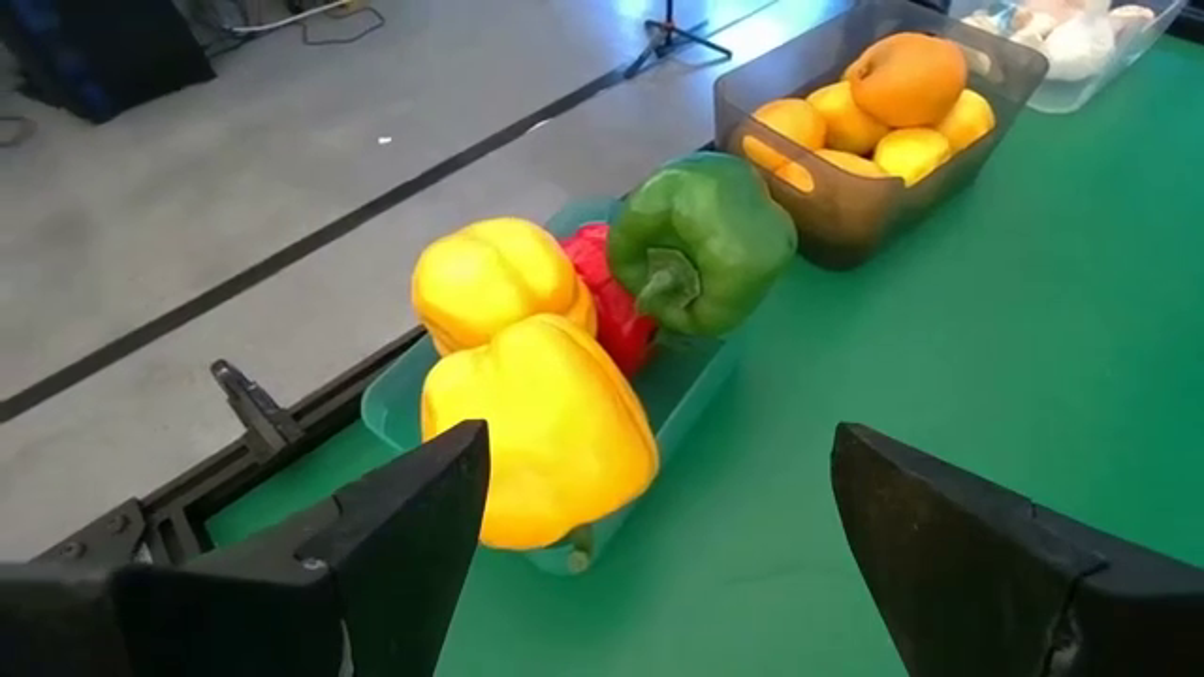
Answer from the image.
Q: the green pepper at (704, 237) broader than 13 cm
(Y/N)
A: N.
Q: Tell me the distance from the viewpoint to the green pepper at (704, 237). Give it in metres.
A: Around 0.246 m.
